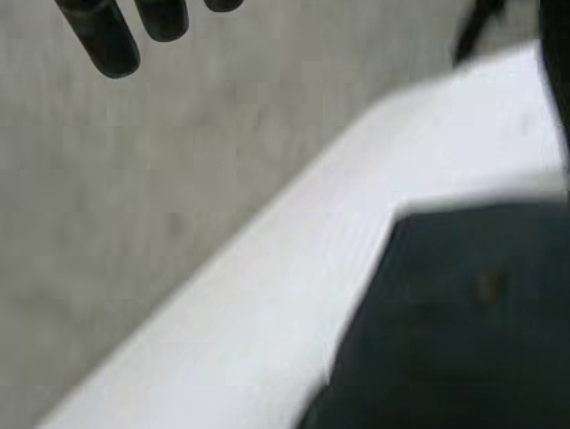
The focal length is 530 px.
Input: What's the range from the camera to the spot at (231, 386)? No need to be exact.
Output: Judging by eye, the spot at (231, 386) is 17 inches from the camera.
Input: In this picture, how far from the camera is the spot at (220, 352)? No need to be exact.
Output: The range from the camera to the spot at (220, 352) is 19 inches.
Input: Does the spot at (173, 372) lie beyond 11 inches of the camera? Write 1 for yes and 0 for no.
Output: 1
